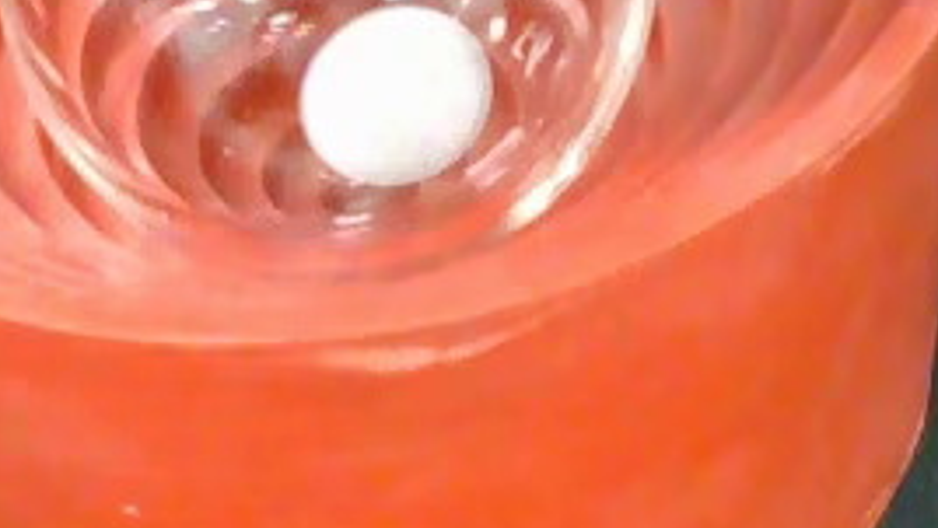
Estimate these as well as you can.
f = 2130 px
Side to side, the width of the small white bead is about 13mm.
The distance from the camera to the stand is 139mm.
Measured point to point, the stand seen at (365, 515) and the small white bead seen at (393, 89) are 28mm apart.
